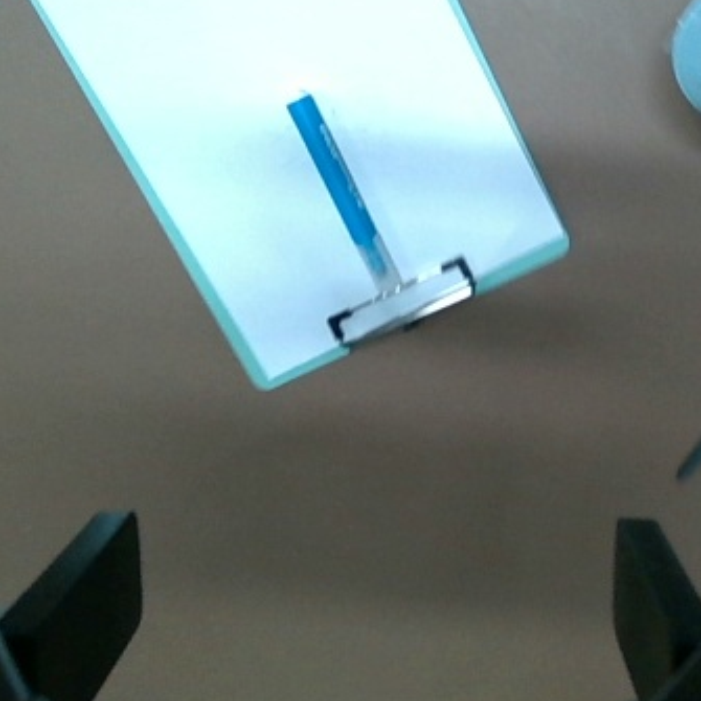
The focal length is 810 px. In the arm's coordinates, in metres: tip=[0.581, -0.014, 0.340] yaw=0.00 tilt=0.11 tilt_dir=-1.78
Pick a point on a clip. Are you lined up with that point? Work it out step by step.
Clip: at (335, 187)
Going straight down, the gripper lands at: (426, 218)
Gap right in the picture ≈ -0.053 m
Gap up in the picture ≈ 0.022 m
Picture right, in the arm's axes = (cos(yaw), sin(yaw)) = (cos(0.00), sin(0.00)) = (1.000, 0.000)
Picture up, in the arm's axes = (-sin(yaw), cos(yaw)) = (0.000, 1.000)
Move = gap right × picture right + gap up × picture up = -0.053 × (1.000, 0.000) + 0.022 × (0.000, 1.000) = (-0.053, 0.022) m
Target = tip + move = (0.581, -0.014) + (-0.053, 0.022) = (0.528, 0.008) m
Distance to move = √((-0.053)² + 0.022²) = 0.057 m
Lined up (within 0.02 m)? 0.057 ≥ 0.02, so no
